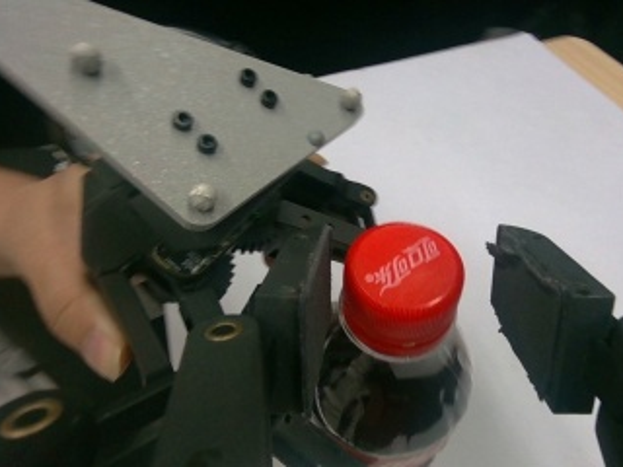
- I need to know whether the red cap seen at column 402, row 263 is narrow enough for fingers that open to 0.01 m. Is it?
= no
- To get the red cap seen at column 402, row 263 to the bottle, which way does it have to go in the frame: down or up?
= down
